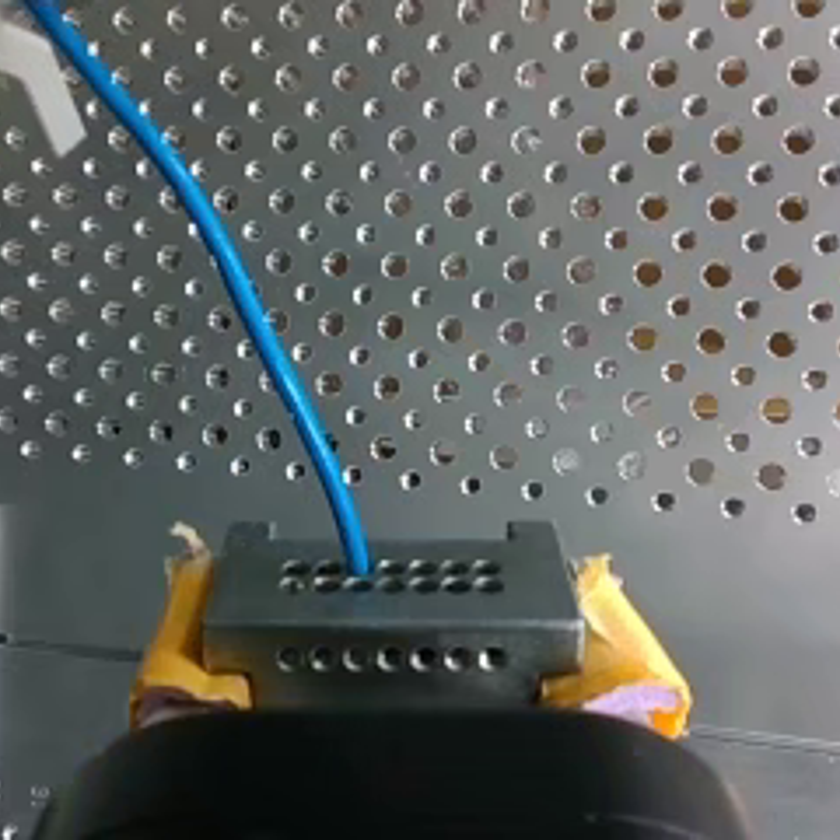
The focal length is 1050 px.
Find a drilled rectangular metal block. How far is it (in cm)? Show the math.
Pixel: (442, 631)
Edges: (207, 617), (578, 613)
Size in pixels = sqrt((578 - 207)**2 + (617 - 613)**2) = 371 px
Physical size ~ 4.0 cm
Depth = focal length * physical size / size in pixels = 1050 * 4.0 / 371 = 11.3 cm
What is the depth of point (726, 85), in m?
0.318
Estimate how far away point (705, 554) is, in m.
0.324
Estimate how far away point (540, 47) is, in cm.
33.1
